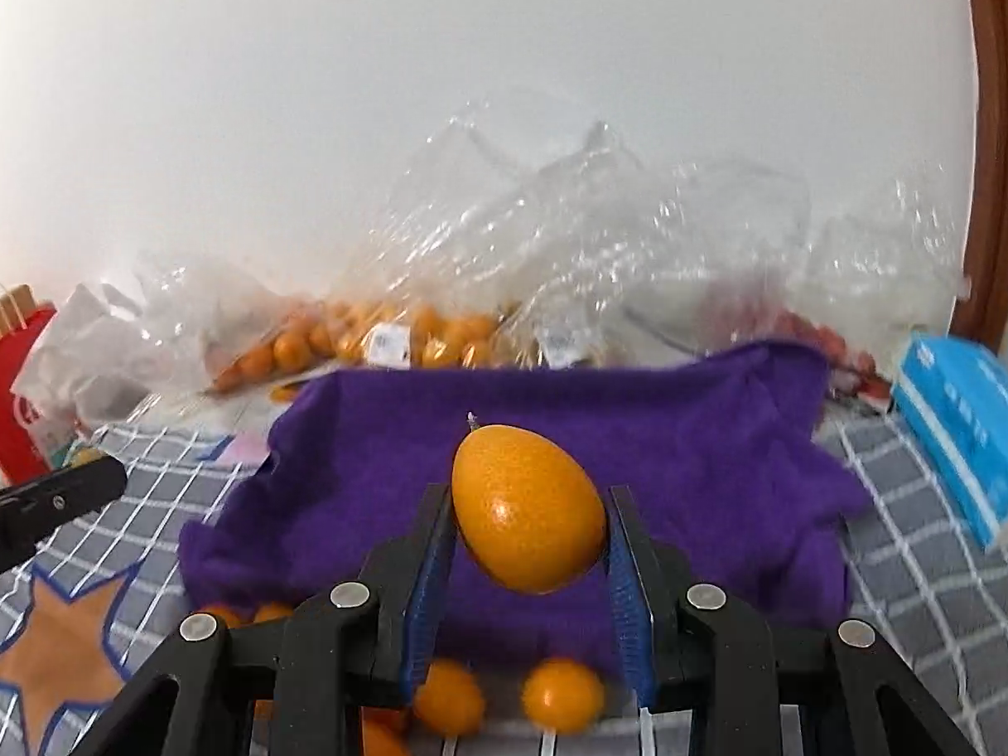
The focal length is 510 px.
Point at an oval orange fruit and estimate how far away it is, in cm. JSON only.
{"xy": [529, 510], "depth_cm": 10.0}
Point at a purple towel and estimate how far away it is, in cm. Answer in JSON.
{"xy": [723, 465], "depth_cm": 29.6}
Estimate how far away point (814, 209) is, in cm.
43.4
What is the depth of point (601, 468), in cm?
31.8
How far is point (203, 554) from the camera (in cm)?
22.8
